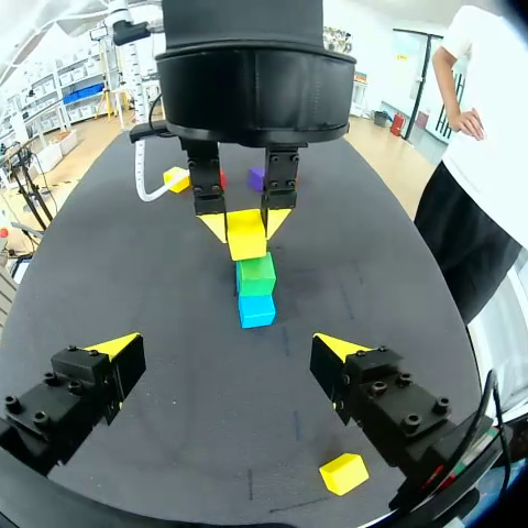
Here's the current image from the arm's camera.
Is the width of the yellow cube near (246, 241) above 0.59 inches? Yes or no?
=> yes
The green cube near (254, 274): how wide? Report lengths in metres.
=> Around 0.033 metres across.
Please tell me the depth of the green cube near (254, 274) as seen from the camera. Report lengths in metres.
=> It's about 0.202 metres away.
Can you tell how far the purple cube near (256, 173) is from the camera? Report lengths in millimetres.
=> Depth: 361 millimetres.
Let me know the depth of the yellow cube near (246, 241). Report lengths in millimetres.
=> I'd estimate 194 millimetres.
